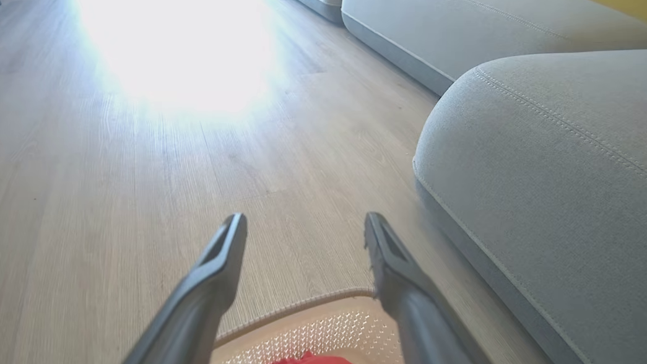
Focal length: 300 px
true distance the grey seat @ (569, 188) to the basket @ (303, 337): 390 millimetres
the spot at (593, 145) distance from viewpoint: 364 millimetres
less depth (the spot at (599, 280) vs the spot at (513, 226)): the spot at (599, 280)
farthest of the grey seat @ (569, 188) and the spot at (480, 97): the spot at (480, 97)
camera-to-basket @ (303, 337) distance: 401 millimetres
